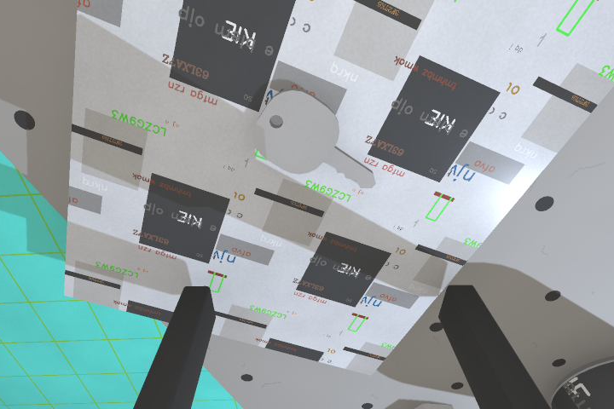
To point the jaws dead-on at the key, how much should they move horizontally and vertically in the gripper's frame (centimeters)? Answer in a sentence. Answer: The sideways and vertical offset from the gripper's axis to the key is 0.9 cm to the left and 6.5 cm up.
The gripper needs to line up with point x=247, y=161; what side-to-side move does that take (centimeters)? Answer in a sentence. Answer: The side offset from the fingertips to point x=247, y=161 works out to 2.8 cm to the left.
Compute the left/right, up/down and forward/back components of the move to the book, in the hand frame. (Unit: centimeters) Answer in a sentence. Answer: To land the fingertips on the book, translate the gripper 0.4 cm to the left, 2.6 cm up and 0.7 cm forward.
